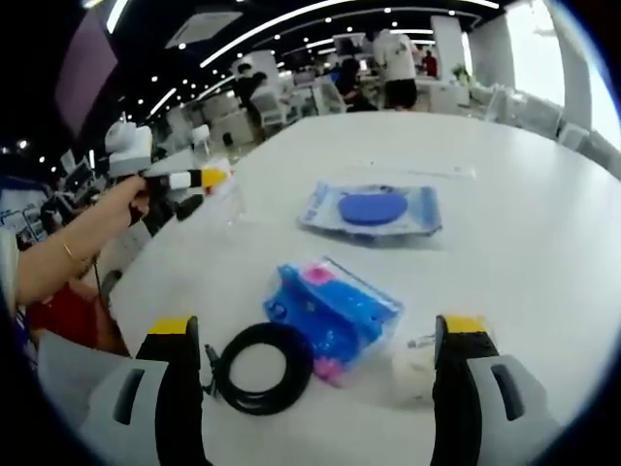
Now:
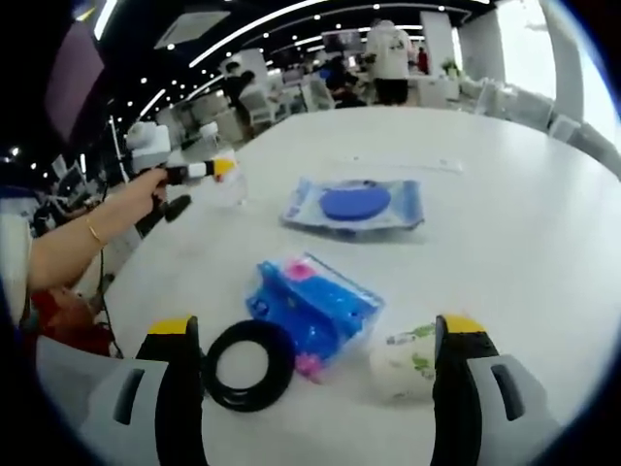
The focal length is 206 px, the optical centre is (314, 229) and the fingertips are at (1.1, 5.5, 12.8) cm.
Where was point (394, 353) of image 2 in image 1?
[415, 357]
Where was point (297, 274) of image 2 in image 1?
[316, 277]
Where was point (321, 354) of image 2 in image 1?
[341, 358]
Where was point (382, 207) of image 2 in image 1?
[400, 212]
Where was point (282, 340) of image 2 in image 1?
[299, 343]
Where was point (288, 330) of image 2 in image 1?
[305, 333]
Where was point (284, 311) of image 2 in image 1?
[303, 314]
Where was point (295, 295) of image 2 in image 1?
[315, 299]
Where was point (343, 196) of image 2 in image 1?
[360, 201]
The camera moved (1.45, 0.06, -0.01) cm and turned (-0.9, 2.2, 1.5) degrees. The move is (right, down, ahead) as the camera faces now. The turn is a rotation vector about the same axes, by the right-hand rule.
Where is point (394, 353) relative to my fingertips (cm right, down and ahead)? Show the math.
Match in image 1: (415, 357)
Lens distortion: too large to triangulate
Estimated depth: about 11.6 cm
Right of the camera: about 5.5 cm
Down from the camera: about 8.6 cm
Offset = (right, down, depth) - fingertips = (5.5, 8.6, 11.6) - (1.1, 5.5, 12.8) = (4.4, 3.1, -1.2) cm
Would the fingertips close on that exact spot? no
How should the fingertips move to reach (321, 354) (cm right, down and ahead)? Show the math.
Match in image 1: (341, 358)
Lens distortion: too large to triangulate
Estimated depth: about 16.3 cm
Right of the camera: about 0.6 cm
Down from the camera: about 11.5 cm
Offset = (right, down, depth) - fingertips = (0.6, 11.5, 16.3) - (1.1, 5.5, 12.8) = (-0.5, 6.0, 3.5) cm
Would the fingertips close on that exact spot? no
